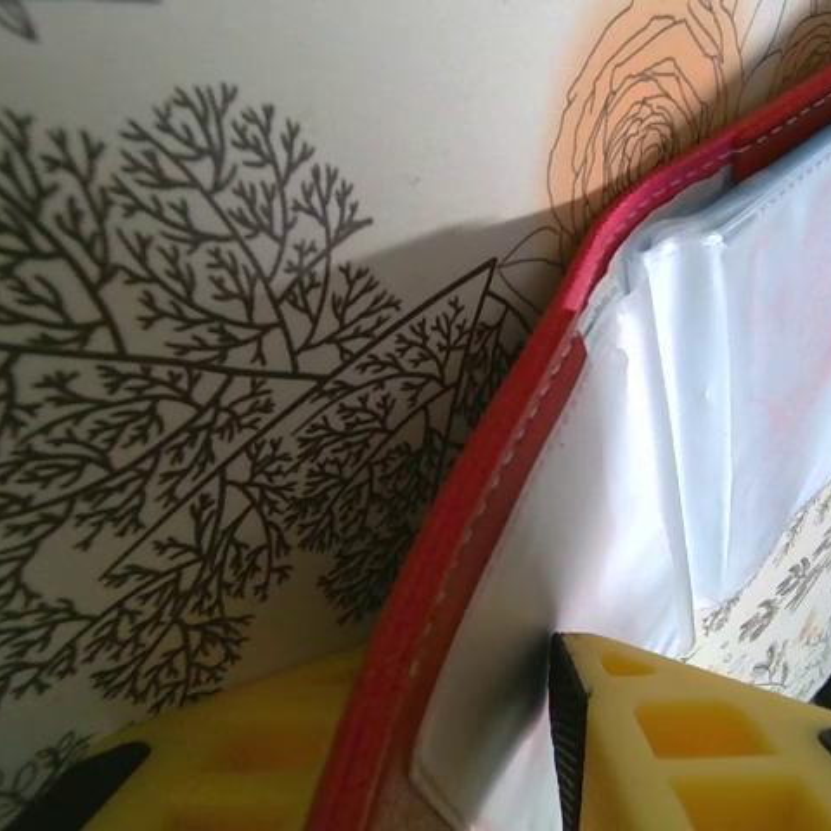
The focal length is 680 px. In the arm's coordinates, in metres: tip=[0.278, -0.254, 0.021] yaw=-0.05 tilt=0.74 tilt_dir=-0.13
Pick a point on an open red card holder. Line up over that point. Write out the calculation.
Open red card holder: pixel (496, 476)
Going straight down, the gripper lands at: (482, 663)
Gap right in the picture: about -0.005 m (measured parallel to the ground, though from here the point appears right of the landing spot)
Gap up in the picture: about 0.038 m
Picture right, in the arm's axes = (cos(yaw), sin(yaw)) = (cos(-0.05), sin(-0.05)) = (0.999, -0.050)
Picture up, in the arm's axes = (-sin(yaw), cos(yaw)) = (0.050, 0.999)
Move = gap right * picture right + gap up * picture up = -0.005 * (0.999, -0.050) + 0.038 * (0.050, 0.999) = (-0.003, 0.038) m
New position = tip + move = (0.278, -0.254) + (-0.003, 0.038) = (0.275, -0.216) m
Length of the move = sqrt((-0.003)^2 + 0.038^2) = 0.038 m
Lined up already (within 0.02 m)? 0.038 >= 0.02, so no
